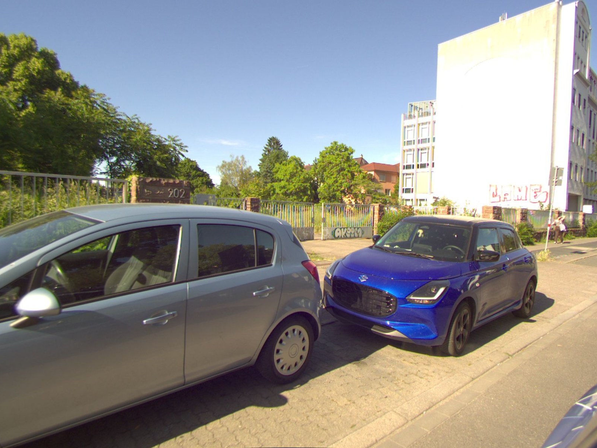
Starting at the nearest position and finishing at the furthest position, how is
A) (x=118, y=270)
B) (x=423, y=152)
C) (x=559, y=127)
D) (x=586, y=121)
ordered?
1. (x=118, y=270)
2. (x=559, y=127)
3. (x=586, y=121)
4. (x=423, y=152)

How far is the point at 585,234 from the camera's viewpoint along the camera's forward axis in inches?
1104

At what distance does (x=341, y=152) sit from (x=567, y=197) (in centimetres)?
3386

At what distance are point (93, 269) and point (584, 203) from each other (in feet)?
167

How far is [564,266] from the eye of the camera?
11.5 metres

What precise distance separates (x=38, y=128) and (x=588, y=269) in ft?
58.7

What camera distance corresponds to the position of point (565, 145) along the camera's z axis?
37.2 metres

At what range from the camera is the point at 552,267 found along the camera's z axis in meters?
11.0

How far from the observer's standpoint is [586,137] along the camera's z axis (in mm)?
40523

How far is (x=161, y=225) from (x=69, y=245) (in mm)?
578

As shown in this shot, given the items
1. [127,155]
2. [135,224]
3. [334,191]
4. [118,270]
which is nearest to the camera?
[135,224]

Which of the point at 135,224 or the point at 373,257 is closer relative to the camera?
the point at 135,224

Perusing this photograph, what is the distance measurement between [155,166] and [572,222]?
27531mm

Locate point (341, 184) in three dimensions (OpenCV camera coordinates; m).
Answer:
(7.48, -6.60, 64.47)

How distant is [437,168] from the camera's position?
46307 mm

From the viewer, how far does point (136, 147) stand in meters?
14.7

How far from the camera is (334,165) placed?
63368 millimetres

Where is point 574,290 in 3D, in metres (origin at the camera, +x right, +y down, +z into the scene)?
(5.83, 1.34, 7.97)

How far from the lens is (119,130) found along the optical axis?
1498 centimetres

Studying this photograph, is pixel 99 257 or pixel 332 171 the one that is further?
pixel 332 171

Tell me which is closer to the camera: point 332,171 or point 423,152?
point 423,152

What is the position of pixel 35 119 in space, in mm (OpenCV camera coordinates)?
(-8917, -3422, 12338)

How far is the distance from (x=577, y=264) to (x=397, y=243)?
396 inches
